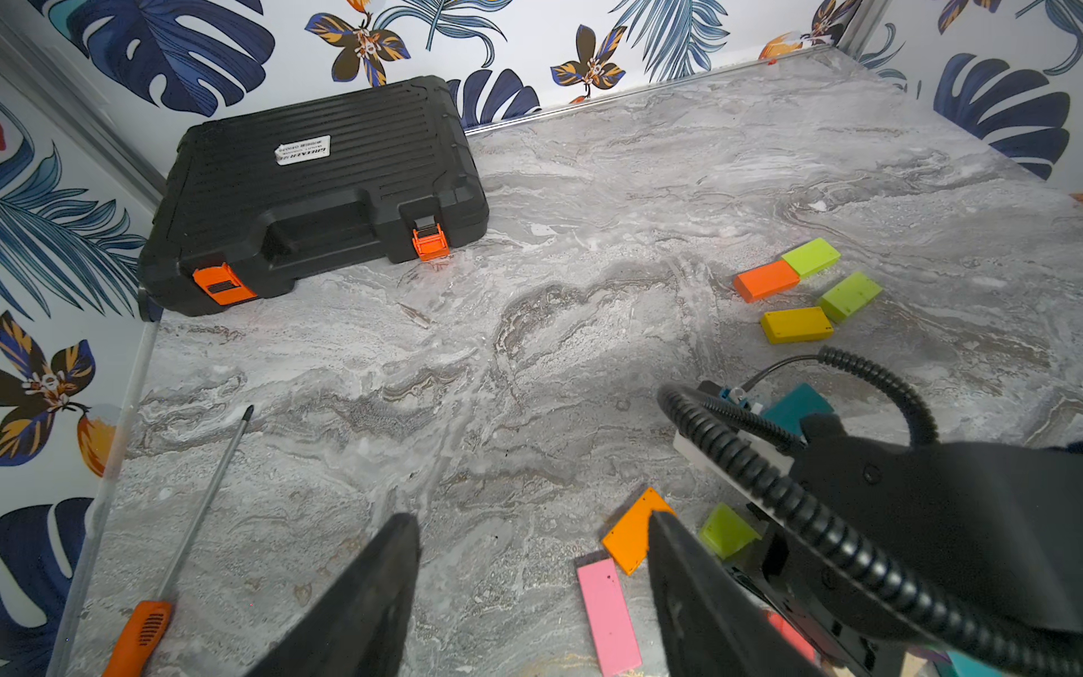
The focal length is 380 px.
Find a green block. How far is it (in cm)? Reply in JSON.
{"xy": [852, 294], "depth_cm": 39.4}
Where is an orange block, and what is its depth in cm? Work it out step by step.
Position in the image: (773, 278)
Edges: (738, 291), (794, 270)
Size in pixels = √((794 - 738)² + (291 - 270)²) = 60 px
True size ≈ 6.7 cm
Depth = focal length × true size / size in pixels = 380 × 6.7 / 60 = 42.4 cm
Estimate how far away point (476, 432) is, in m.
0.356
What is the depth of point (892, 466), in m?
0.140
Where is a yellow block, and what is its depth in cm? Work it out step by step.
Position in the image: (795, 325)
Edges: (764, 329), (829, 322)
Size in pixels = √((829 - 764)² + (329 - 322)²) = 65 px
True size ≈ 6.5 cm
Depth = focal length × true size / size in pixels = 380 × 6.5 / 65 = 38.0 cm
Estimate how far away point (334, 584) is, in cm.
7.0
